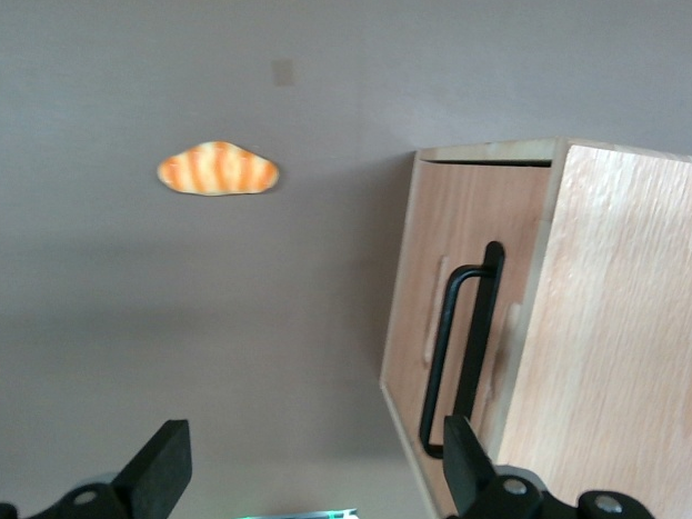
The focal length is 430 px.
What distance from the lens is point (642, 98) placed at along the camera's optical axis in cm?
58.5

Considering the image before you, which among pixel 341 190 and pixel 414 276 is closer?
pixel 414 276

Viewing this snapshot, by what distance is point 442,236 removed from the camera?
447 mm

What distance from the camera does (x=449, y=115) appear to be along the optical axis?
56.0 centimetres

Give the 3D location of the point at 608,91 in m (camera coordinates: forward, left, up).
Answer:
(0.577, -0.351, 0.225)

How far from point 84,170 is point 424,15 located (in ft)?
1.492

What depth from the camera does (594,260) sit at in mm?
262

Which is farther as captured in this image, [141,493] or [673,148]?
[673,148]

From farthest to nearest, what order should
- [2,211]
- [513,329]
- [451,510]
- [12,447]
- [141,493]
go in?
[12,447]
[2,211]
[451,510]
[513,329]
[141,493]

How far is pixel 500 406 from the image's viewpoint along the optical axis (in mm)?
291

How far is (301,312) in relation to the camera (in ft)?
1.935

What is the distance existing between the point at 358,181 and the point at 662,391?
389 mm

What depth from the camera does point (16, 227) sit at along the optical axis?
52.4 centimetres

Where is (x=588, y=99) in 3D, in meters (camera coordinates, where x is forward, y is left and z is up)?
(0.576, -0.324, 0.214)

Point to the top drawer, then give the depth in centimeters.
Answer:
[481,227], 36.0 centimeters

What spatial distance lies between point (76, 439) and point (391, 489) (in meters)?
0.468

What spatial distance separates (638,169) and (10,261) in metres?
0.653

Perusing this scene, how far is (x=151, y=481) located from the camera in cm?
11.5
